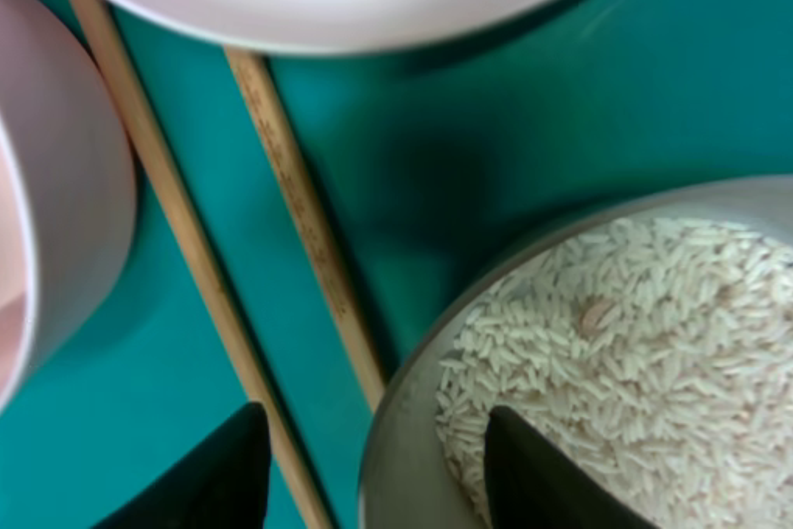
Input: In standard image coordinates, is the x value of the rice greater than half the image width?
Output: Yes.
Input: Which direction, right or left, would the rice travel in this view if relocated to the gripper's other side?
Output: Left.
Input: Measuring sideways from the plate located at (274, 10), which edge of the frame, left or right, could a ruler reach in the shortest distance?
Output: Left.
